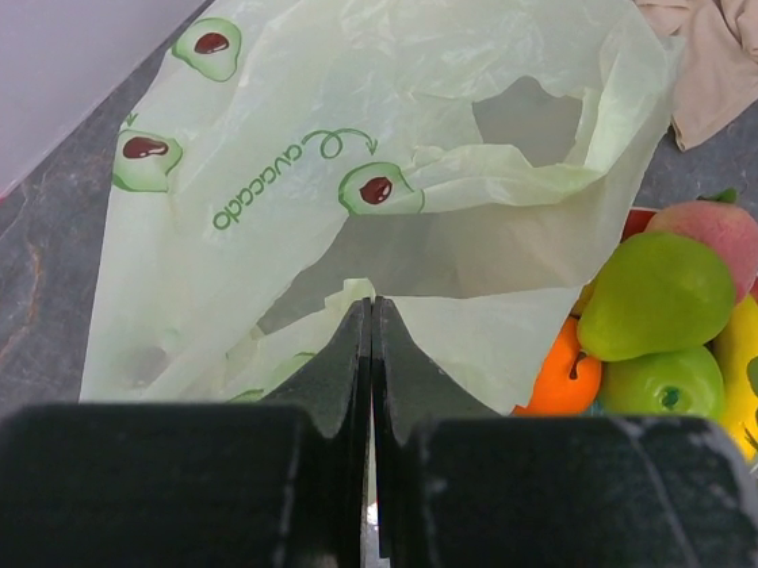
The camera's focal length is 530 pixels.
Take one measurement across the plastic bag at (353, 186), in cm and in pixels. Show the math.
True size ≈ 25.5 cm
Edges: (117, 152), (622, 226)
Size in pixels = √((622 − 117)² + (226 − 152)²) = 510 px
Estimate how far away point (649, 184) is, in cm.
44.5
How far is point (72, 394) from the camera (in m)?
0.448
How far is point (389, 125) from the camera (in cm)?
30.3
